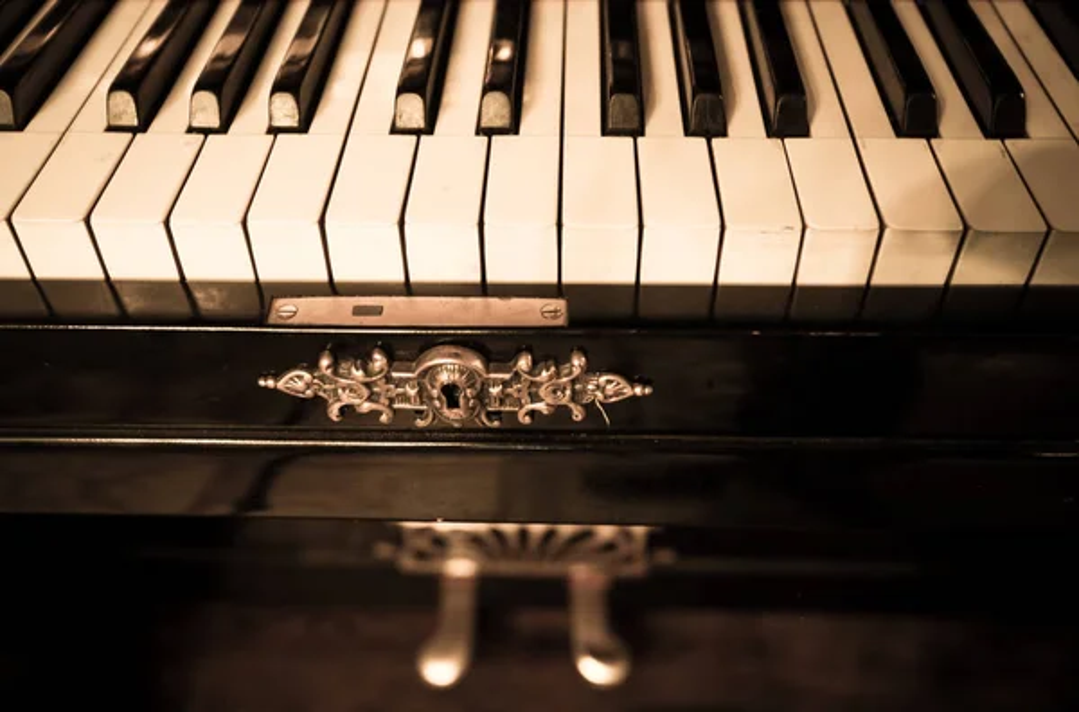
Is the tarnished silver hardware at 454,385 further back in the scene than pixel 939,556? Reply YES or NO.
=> NO
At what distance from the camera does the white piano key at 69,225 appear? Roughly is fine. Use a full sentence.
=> Along the camera's viewing axis, the white piano key at 69,225 is 0.41m out.
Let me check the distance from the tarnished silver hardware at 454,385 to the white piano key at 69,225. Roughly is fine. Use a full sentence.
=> From the tarnished silver hardware at 454,385 to the white piano key at 69,225 it is 0.13m.
